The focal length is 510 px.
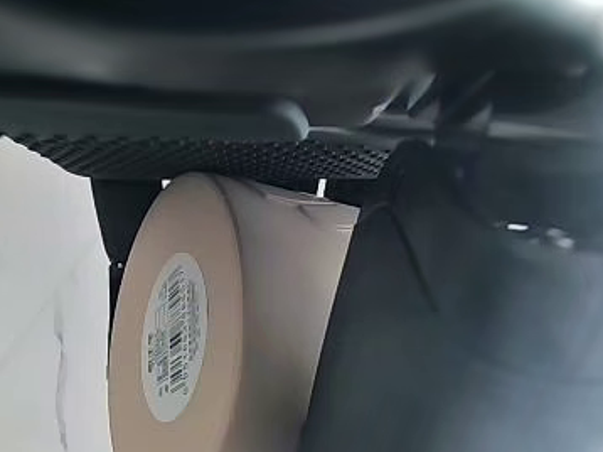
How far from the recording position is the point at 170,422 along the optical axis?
8.2 cm

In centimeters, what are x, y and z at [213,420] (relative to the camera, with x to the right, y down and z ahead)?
(-1.3, 2.9, 7.3)

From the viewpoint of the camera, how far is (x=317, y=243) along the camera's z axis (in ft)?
0.276

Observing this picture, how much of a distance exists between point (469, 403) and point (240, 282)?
0.035 metres

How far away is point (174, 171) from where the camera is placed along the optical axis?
0.311ft

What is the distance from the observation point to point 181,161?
90mm

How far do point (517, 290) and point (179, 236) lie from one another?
0.187 feet

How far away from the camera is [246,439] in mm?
72

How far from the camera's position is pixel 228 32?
0.163 ft

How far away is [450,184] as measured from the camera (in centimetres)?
5.9

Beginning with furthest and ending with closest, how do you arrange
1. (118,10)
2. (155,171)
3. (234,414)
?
(155,171) > (234,414) > (118,10)

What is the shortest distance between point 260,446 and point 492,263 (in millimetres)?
42

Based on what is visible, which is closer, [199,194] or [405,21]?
[405,21]

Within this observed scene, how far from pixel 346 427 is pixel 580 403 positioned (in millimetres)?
27

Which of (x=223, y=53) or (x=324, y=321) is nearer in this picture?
(x=223, y=53)

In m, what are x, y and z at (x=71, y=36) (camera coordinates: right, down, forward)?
(-0.022, -0.018, 0.049)

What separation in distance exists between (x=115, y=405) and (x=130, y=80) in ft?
0.243

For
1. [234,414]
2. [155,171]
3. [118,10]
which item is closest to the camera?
[118,10]

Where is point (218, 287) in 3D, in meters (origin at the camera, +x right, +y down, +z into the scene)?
(-0.013, 0.010, 0.078)

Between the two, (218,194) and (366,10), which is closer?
(366,10)

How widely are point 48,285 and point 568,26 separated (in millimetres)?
648

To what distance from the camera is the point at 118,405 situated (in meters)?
0.100

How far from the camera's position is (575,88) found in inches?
2.18
